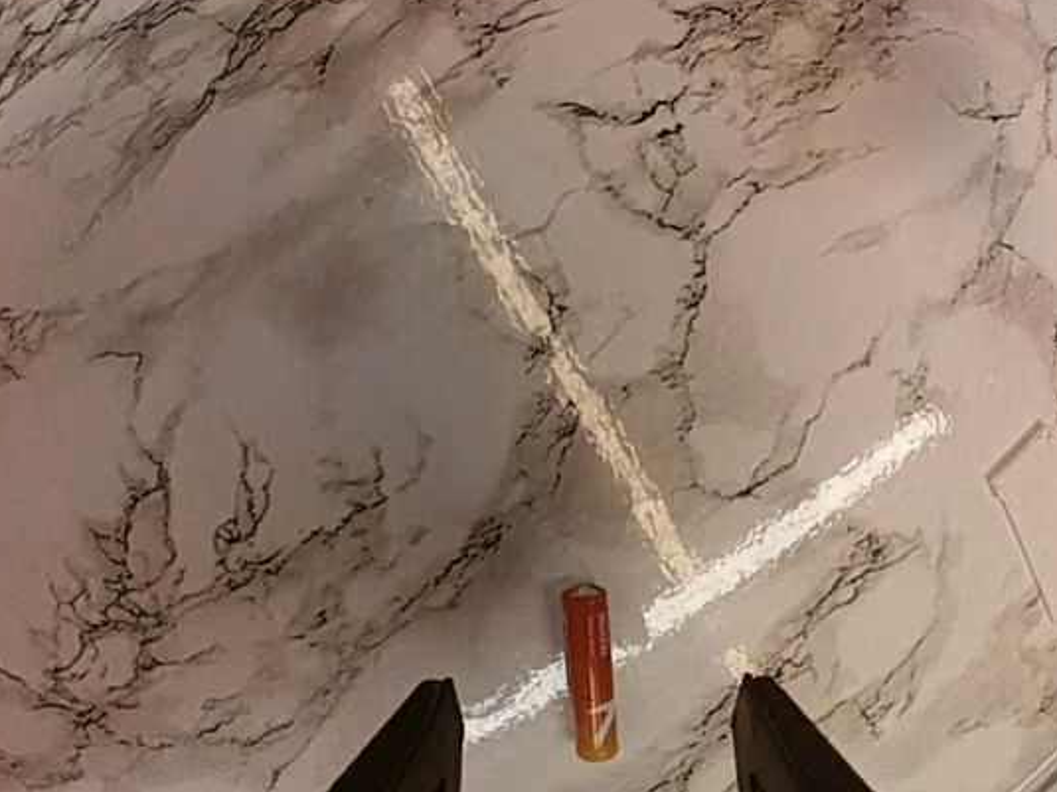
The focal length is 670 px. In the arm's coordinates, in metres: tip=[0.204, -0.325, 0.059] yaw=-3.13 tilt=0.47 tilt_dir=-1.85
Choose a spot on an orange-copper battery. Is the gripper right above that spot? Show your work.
Orange-copper battery: pixel (589, 662)
Going straight down, the gripper lands at: (567, 611)
Offset right in the image ~ 0.005 m
Offset up in the image ~ -0.013 m
Image right, in the arm's axes = (cos(yaw), sin(yaw)) = (cos(-3.13), sin(-3.13)) = (-1.000, -0.012)
Image up, in the arm's axes = (-sin(yaw), cos(yaw)) = (0.012, -1.000)
Move = offset right * image right + offset up * image up = 0.005 * (-1.000, -0.012) + (-0.013) * (0.012, -1.000) = (-0.005, 0.013) m
Goal = tip + move = (0.204, -0.325) + (-0.005, 0.013) = (0.199, -0.312) m
Distance to move = sqrt((-0.005)**2 + 0.013**2) = 0.014 m
Lined up (within 0.02 m)? 0.014 < 0.02, so yes
